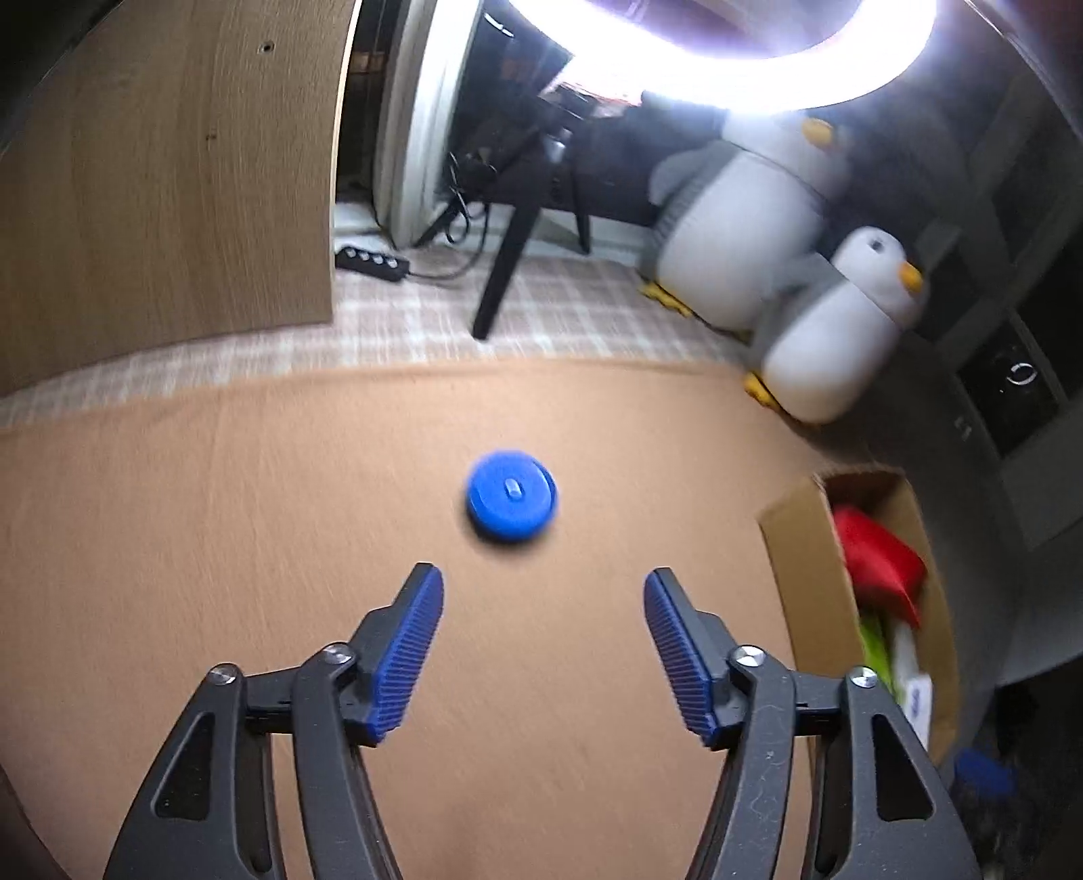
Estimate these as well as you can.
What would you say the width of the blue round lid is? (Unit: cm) about 4.9 centimeters
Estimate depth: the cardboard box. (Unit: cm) about 24.1 centimeters
